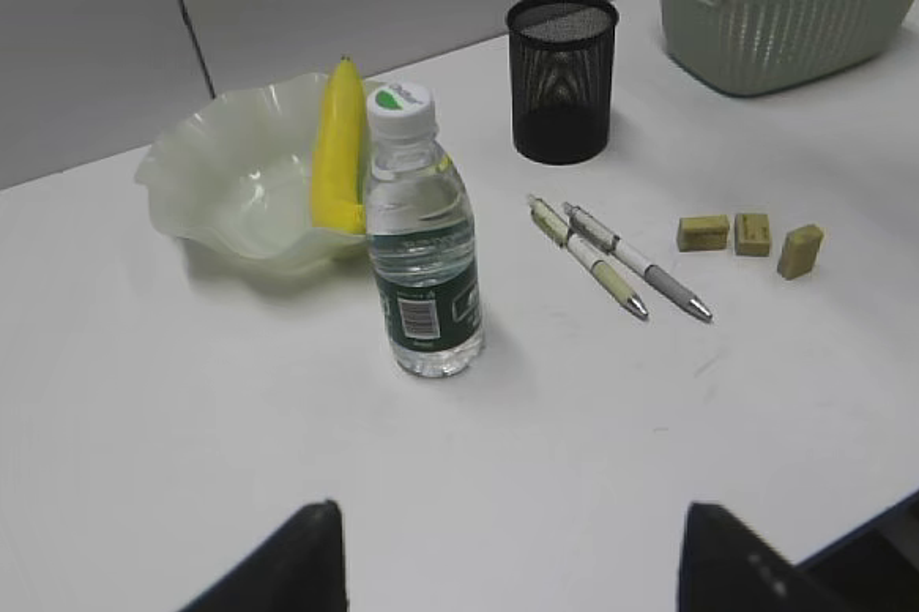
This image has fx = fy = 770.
Horizontally, the yellow banana located at (336, 208) is offset from the gripper to the left.
The lateral correction needed for the bottle located at (420, 220) is to the left.
In the pointing direction, the distance still to close between the jaws and the yellow banana located at (336, 208) is 42.1 cm.
The approach-axis offset between the TCP and the bottle located at (420, 220) is 28.6 cm.
